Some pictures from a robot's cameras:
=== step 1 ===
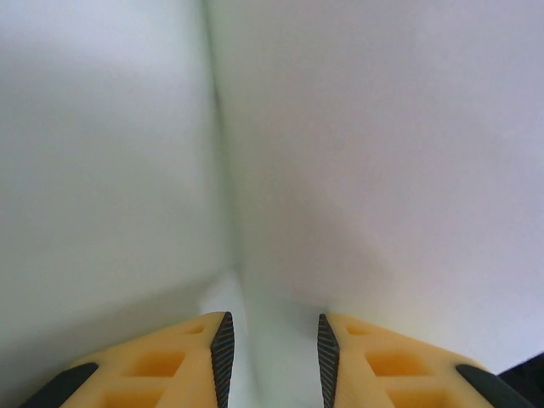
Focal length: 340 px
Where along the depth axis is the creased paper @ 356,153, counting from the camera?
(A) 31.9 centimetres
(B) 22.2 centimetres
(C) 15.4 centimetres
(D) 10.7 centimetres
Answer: (D) 10.7 centimetres
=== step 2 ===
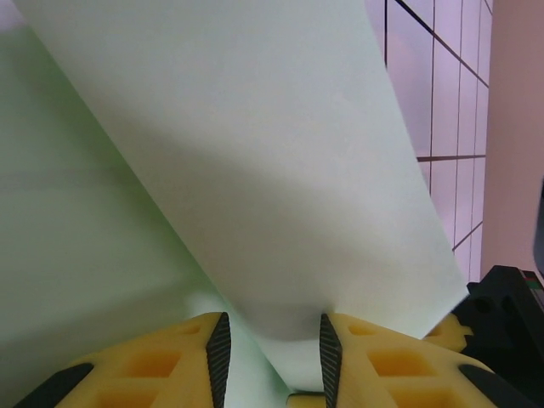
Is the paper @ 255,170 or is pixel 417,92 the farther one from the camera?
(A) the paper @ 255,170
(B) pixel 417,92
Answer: (B) pixel 417,92
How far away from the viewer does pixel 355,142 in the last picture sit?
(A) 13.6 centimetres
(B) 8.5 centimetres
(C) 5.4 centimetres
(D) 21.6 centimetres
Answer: (B) 8.5 centimetres
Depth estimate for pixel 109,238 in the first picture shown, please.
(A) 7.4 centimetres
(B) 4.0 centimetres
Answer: (A) 7.4 centimetres
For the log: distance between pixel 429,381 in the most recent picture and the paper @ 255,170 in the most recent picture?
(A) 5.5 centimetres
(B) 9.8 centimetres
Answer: (A) 5.5 centimetres
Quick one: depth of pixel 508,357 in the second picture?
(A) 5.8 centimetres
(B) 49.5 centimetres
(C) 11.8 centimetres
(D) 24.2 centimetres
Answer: (C) 11.8 centimetres
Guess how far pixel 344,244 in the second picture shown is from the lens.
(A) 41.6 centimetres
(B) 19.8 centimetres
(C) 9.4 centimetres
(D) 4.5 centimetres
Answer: (C) 9.4 centimetres
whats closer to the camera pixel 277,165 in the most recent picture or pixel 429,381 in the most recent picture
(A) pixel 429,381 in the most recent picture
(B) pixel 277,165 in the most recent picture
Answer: (A) pixel 429,381 in the most recent picture
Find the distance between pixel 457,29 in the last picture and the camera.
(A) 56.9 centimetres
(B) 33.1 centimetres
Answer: (B) 33.1 centimetres
